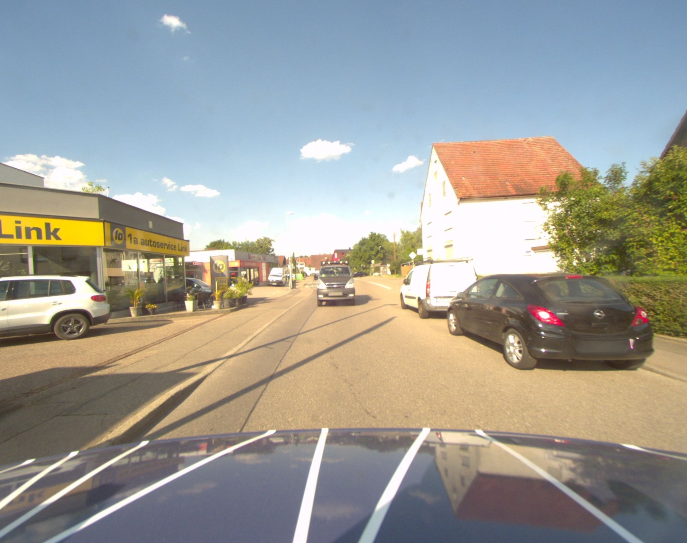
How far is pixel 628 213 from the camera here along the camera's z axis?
733 centimetres

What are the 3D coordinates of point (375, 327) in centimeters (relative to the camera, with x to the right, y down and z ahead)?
(88, 164, 876)

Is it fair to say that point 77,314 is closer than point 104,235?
Yes

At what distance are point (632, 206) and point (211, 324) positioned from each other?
1196cm

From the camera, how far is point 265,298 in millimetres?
20937

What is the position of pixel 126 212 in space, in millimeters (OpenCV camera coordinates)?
(-8187, -2195, 10750)

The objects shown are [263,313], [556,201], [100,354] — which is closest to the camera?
[100,354]

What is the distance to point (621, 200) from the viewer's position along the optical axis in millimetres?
7503

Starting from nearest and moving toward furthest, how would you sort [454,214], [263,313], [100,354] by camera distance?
[100,354], [263,313], [454,214]

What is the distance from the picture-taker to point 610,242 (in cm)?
769

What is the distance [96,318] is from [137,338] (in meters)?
1.09

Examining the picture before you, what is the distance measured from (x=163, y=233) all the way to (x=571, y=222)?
15.2 meters

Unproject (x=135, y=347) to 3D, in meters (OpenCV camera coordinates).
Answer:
(-5.05, 1.84, 6.85)

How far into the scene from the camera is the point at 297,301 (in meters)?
17.9

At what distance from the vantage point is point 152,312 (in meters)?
12.0

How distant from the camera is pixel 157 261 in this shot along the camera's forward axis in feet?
49.6

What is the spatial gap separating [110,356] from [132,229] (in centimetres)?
681

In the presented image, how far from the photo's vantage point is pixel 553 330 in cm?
433

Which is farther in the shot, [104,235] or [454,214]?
[454,214]

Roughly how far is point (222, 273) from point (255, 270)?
23.0m

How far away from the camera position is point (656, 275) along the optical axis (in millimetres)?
6798

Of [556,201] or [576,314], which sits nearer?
[576,314]

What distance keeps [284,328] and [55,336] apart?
566 centimetres
